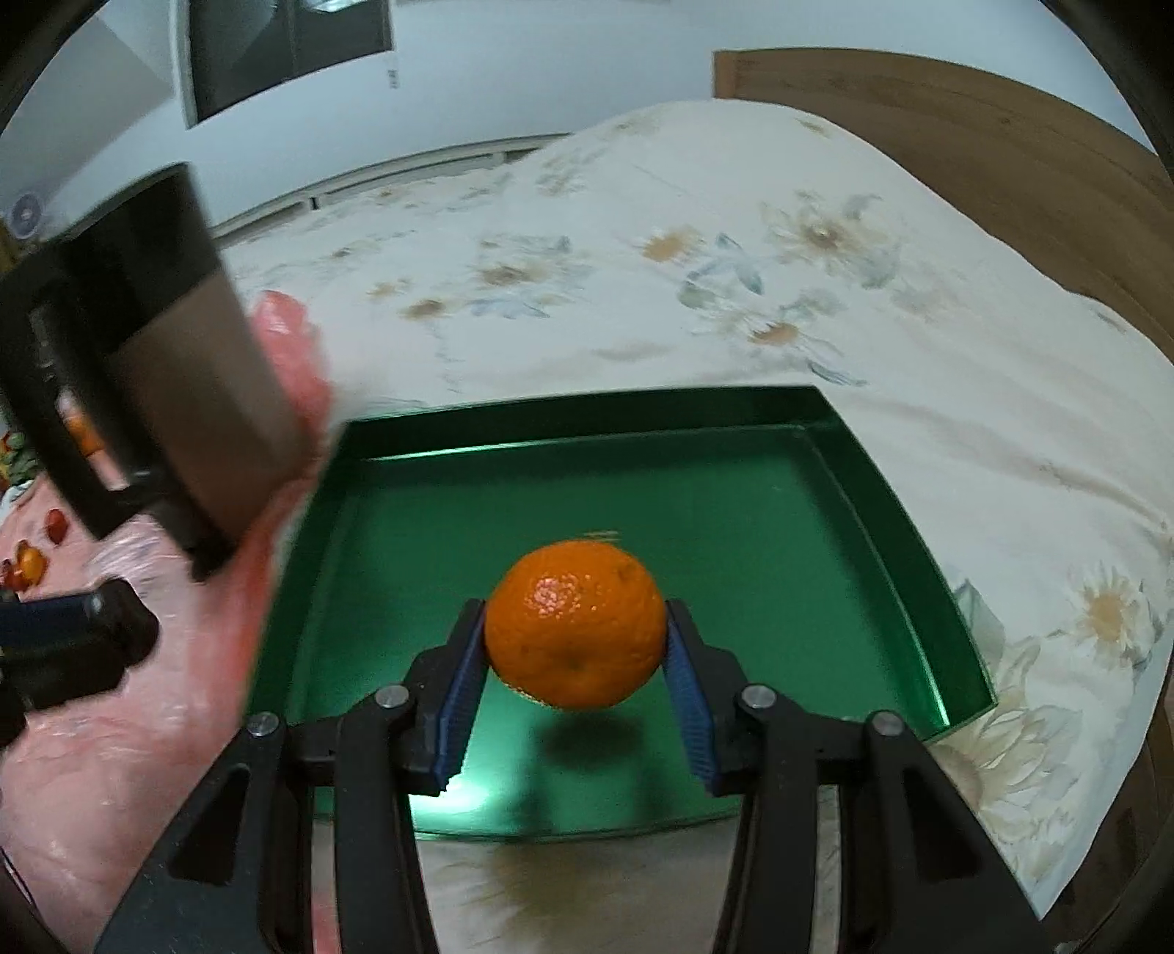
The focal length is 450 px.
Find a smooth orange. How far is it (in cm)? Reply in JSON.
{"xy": [577, 614], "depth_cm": 9.7}
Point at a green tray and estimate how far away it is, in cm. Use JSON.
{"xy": [756, 508], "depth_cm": 22.9}
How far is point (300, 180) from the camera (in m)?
1.26
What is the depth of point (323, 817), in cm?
12.1
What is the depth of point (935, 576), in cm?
15.5
